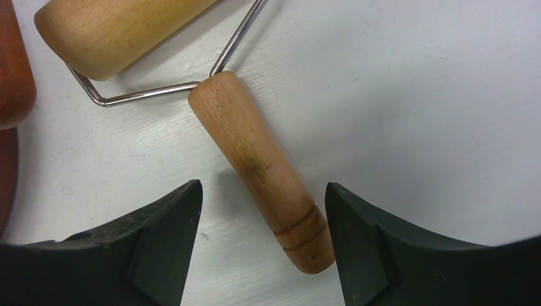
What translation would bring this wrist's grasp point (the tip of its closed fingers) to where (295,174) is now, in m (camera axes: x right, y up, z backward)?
(0.018, 0.006, -0.002)

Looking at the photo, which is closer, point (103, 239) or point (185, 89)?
point (103, 239)

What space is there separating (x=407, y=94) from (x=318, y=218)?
0.09m

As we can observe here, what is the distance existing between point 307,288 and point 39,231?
18.0 cm

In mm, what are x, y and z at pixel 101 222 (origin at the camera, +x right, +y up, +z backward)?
(-108, -45, -177)

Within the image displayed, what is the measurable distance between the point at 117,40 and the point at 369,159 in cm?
14.4

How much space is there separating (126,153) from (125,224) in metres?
0.10

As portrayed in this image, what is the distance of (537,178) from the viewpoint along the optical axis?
6.08 inches

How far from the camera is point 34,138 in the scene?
17.2cm

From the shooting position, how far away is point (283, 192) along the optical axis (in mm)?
144

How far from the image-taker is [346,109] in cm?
15.7

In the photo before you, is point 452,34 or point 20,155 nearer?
point 452,34

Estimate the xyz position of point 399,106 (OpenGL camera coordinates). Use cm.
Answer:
(7.4, 2.6, -15.4)

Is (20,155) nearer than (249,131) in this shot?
No

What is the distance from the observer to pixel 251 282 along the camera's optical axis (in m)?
0.18

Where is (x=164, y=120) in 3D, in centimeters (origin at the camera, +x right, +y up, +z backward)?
(-6.2, 1.9, -16.5)

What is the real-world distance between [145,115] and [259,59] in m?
0.08

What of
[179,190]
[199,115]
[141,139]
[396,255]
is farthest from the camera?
[141,139]

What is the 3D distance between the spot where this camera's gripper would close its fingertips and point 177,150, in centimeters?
5.8

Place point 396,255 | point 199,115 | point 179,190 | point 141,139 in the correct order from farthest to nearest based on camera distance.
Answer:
point 141,139
point 199,115
point 179,190
point 396,255

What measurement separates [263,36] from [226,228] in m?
0.12

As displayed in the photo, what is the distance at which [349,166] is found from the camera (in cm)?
16.1

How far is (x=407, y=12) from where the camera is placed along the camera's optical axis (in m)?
0.15

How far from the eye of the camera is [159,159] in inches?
6.64

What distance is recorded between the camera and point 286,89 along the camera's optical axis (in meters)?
0.16

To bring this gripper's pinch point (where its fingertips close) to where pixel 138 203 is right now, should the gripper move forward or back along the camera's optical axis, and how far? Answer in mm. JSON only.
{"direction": "forward", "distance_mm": 24}

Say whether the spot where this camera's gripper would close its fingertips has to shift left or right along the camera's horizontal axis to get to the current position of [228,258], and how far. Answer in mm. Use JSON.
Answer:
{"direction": "left", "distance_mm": 23}
